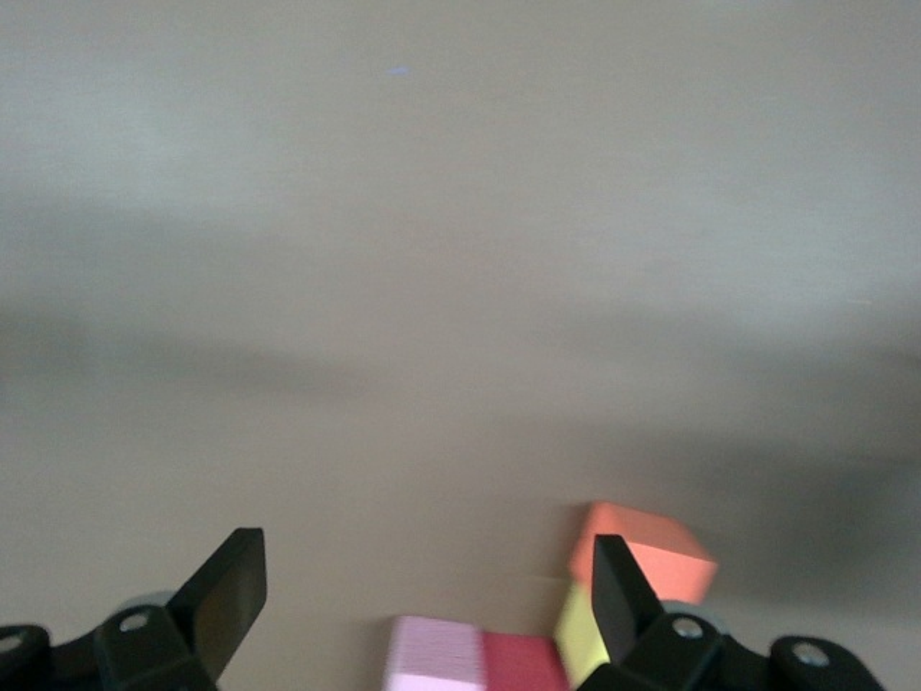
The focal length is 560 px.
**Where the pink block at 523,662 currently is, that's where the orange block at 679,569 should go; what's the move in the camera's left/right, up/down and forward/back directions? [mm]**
left 97 mm / down 88 mm / forward 49 mm

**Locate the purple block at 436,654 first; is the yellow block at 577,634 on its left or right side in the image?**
right

